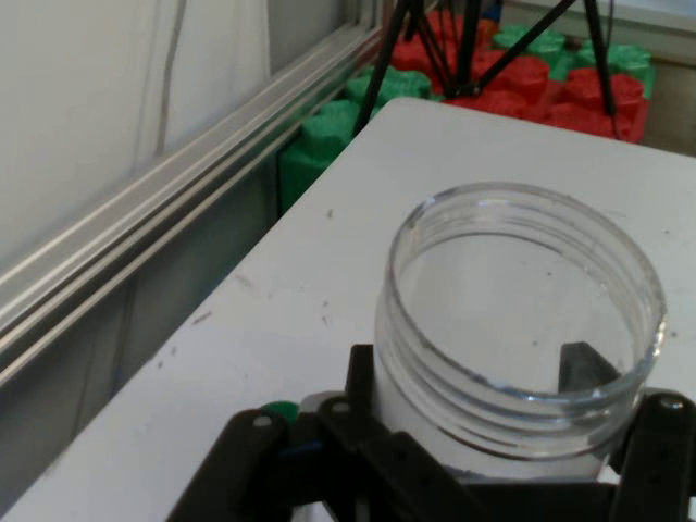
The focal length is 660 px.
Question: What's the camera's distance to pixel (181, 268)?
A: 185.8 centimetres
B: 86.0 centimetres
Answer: B

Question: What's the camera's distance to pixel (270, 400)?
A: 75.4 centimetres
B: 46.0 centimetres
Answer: B

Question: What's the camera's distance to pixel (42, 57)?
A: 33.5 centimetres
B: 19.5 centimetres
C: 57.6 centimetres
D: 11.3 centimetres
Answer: C

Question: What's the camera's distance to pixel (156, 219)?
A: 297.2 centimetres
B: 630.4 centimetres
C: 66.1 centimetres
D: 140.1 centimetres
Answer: C

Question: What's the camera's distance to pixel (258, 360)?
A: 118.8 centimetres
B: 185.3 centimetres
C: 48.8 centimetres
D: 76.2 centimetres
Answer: C

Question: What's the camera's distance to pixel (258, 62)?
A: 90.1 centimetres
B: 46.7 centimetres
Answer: A

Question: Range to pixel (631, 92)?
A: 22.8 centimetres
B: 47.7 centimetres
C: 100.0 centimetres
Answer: C

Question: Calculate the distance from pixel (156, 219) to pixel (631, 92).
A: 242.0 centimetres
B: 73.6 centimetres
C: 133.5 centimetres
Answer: B

